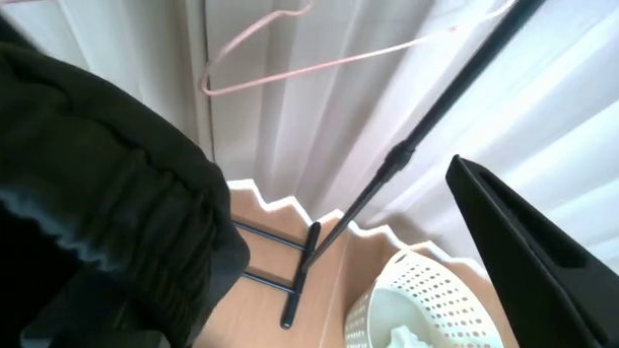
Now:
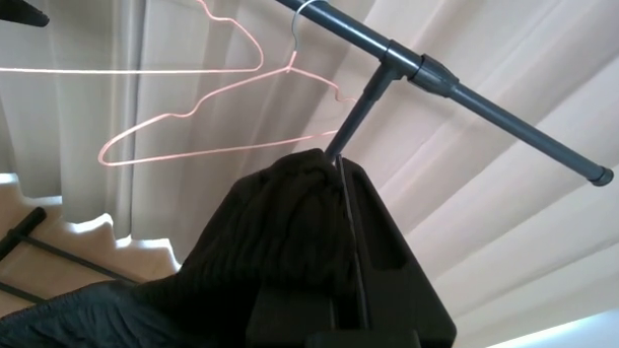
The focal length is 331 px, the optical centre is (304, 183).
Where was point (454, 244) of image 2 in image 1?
[603, 159]
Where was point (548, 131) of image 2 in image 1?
out of view
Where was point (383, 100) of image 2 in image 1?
out of view
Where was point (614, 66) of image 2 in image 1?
out of view
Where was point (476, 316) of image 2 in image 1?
[615, 241]
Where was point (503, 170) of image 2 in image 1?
out of view
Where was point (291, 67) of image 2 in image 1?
out of view
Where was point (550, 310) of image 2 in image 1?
out of view
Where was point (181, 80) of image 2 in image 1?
out of view
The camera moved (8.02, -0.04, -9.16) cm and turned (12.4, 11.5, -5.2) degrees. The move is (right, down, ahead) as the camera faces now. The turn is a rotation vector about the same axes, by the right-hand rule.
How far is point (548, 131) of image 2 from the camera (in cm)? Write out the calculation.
Same point in image 1: out of view, so can't triangulate
Depth by eye ≈ 60.9 cm
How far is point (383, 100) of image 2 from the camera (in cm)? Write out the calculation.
Same point in image 1: out of view, so can't triangulate
Depth by eye ≈ 67.5 cm
